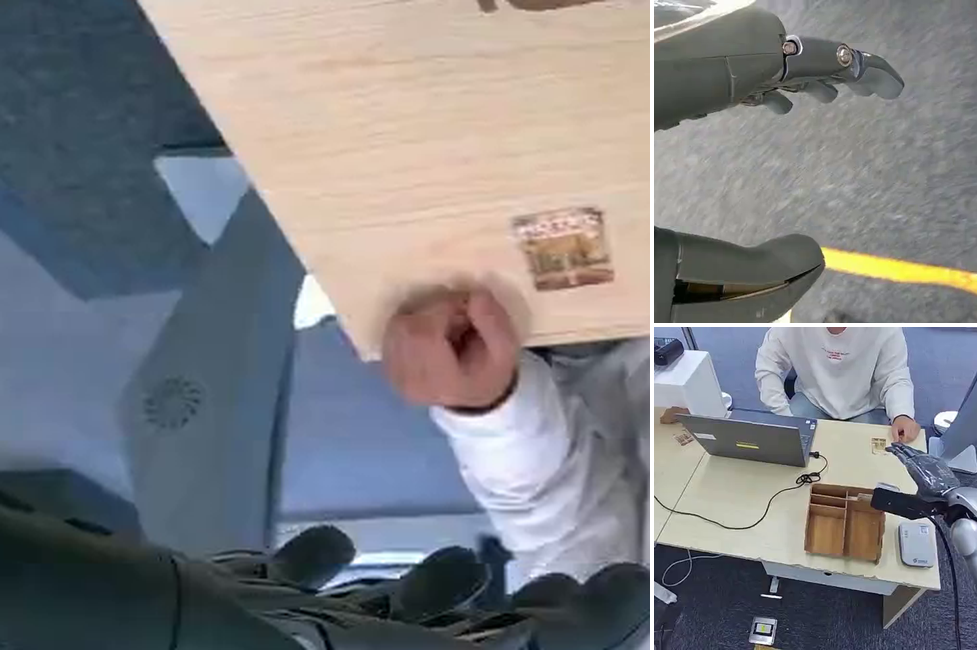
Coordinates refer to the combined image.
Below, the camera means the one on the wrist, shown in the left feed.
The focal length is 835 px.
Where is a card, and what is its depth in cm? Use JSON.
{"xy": [562, 245], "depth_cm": 53.4}
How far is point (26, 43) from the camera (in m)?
1.28
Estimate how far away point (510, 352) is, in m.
0.60
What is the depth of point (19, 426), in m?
2.64
